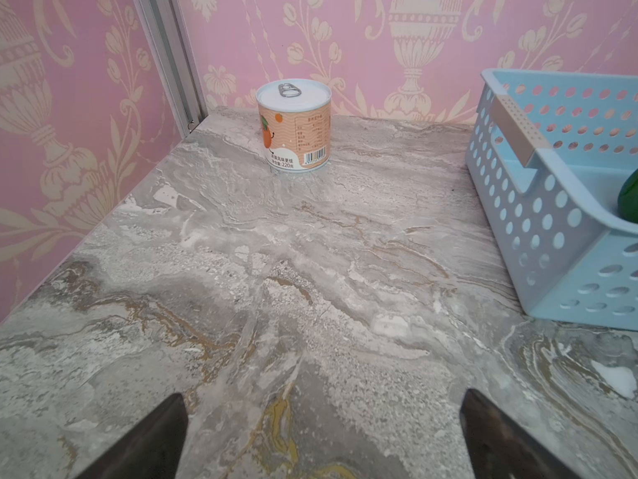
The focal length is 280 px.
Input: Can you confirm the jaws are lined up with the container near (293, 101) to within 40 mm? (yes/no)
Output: no
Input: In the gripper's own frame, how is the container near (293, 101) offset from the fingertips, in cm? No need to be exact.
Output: 3 cm to the left; 8 cm up; 24 cm forward
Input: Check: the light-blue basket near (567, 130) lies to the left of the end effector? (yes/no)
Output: no
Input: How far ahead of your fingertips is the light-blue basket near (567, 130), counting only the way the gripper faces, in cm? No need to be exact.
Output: roughly 24 cm
